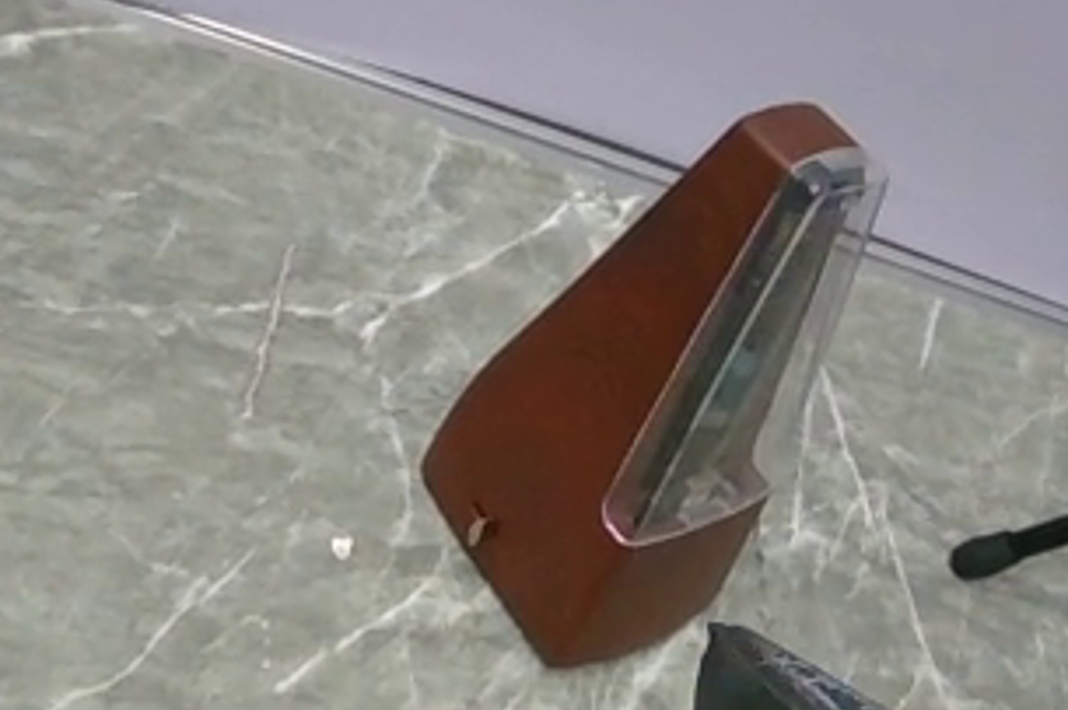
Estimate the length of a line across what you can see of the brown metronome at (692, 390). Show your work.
Actual span: about 19.2 cm
Edge pixels: (494, 589), (873, 211)
Span in the image = sqrt((873 - 494)^2 + (589 - 211)^2) = 535 px
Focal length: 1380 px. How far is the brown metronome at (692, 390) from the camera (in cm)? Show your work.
Distance from the camera = focal length * actual span / span in the image = 1380 * 19.2 / 535 = 49.5 cm
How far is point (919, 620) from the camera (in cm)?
58.6
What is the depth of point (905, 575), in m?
0.60
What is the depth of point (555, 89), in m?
0.71
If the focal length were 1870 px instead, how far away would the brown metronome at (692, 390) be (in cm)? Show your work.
Distance from the camera = focal length * actual span / span in the image = 1870 * 19.2 / 535 = 67.1 cm
